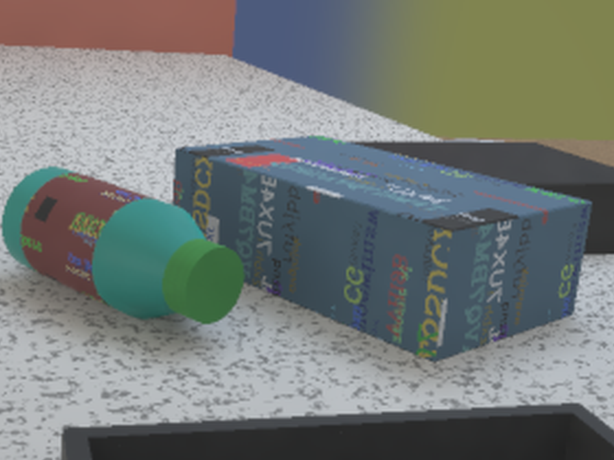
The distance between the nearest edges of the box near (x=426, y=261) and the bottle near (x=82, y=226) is 0.038 m.
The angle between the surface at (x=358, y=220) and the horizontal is 90°.
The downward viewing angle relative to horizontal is 15°.
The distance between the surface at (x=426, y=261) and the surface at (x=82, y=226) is 0.135 m.
